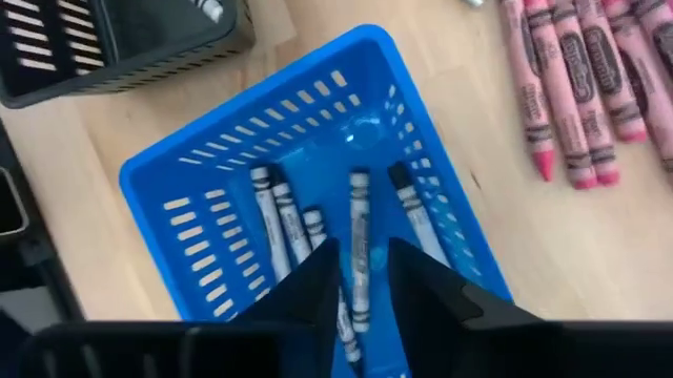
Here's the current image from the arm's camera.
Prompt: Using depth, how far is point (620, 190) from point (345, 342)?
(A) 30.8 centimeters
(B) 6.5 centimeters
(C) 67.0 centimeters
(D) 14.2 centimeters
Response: D

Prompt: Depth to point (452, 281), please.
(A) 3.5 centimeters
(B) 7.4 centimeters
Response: B

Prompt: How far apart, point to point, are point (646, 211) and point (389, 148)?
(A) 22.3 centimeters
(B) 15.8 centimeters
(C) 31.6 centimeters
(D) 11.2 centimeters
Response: D

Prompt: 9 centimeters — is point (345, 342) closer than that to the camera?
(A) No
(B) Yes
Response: A

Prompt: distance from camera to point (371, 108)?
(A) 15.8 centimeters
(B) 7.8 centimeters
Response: A

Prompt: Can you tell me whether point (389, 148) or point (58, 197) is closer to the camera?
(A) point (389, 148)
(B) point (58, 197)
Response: A

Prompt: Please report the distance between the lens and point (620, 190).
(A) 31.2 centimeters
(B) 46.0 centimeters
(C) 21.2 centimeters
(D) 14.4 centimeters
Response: D

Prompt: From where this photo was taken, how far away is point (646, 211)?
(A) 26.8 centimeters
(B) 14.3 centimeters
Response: B

